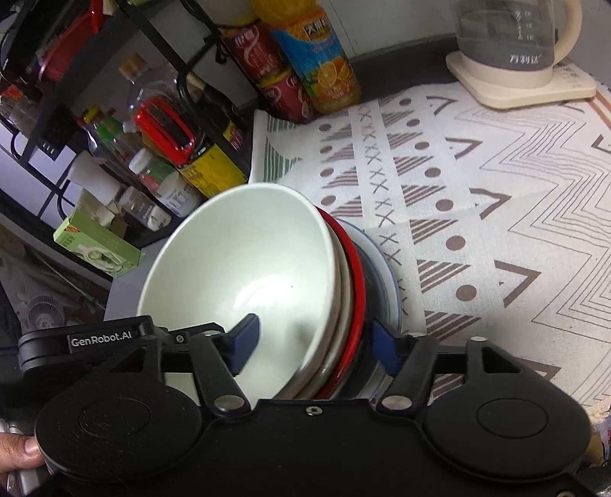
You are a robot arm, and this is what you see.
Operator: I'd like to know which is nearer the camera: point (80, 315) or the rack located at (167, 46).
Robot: the rack located at (167, 46)
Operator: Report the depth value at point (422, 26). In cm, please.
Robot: 32.8 cm
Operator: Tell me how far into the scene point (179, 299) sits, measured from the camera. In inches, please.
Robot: 7.2 in
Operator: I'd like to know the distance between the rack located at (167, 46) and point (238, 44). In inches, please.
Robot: 5.1 in
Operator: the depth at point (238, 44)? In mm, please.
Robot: 310 mm
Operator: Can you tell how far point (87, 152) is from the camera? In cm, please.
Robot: 34.6 cm
